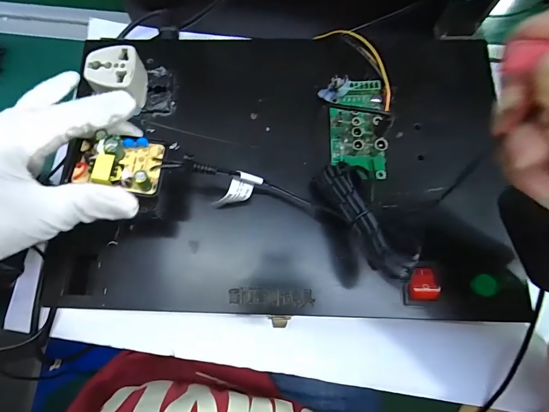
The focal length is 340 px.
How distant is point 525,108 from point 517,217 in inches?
4.08

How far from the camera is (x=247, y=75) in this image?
29.8 centimetres

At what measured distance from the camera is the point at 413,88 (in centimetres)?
28.9

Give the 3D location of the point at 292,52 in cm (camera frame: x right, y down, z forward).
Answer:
(1.4, -13.3, 30.0)

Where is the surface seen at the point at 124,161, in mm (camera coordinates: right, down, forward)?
(-94, -28, 205)

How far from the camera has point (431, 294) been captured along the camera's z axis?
247 mm

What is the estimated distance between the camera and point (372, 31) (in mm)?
309

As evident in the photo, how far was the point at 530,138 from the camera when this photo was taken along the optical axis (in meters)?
0.134

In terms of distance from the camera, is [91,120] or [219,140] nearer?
[91,120]

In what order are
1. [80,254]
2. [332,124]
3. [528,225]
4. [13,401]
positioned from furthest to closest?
[13,401], [332,124], [80,254], [528,225]

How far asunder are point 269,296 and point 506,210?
155mm

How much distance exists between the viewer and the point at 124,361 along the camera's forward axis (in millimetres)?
378

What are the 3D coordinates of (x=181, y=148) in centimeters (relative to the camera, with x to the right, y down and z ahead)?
(-7.6, -4.7, 27.1)

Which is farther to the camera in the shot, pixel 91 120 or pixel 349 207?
pixel 349 207

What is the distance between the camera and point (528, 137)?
0.439 feet

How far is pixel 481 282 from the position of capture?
0.821 ft

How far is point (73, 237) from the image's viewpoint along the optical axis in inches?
9.53

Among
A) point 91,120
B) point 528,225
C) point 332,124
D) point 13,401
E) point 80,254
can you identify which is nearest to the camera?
point 91,120

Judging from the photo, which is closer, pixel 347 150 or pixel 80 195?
pixel 80 195

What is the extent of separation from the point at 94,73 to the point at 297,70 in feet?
0.536

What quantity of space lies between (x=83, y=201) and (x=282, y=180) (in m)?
0.143

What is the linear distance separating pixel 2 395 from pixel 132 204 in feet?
1.565

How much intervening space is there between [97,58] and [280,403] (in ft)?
1.002
